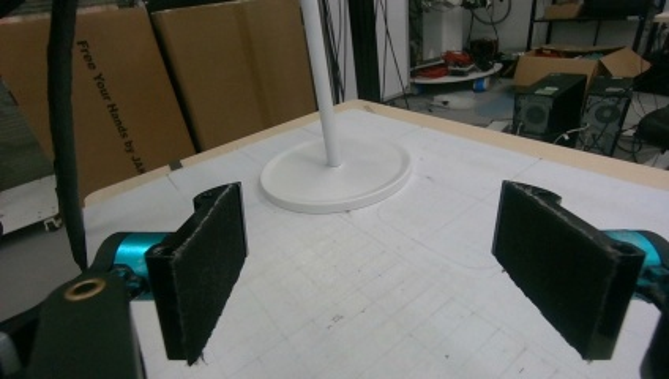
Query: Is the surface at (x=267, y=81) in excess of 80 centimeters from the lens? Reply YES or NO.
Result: YES
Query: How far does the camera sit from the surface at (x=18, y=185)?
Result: 228 centimeters
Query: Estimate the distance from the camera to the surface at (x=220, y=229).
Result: 8 centimeters
